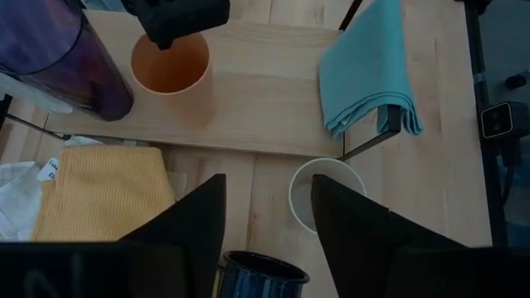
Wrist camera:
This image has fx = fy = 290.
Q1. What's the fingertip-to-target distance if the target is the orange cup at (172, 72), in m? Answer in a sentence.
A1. From the end effector fingertips to the orange cup at (172, 72) it is 0.251 meters.

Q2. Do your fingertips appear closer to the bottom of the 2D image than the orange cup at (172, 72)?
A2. Yes.

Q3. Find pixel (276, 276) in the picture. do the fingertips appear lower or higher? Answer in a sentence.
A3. The fingertips are higher in the picture.

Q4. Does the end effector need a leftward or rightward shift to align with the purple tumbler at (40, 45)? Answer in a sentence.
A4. Measured against the claw, the purple tumbler at (40, 45) lies left.

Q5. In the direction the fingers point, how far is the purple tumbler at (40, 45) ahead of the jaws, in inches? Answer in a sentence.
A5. Along where the gripper points, the separation between its tips and the purple tumbler at (40, 45) is 8.2 inches.

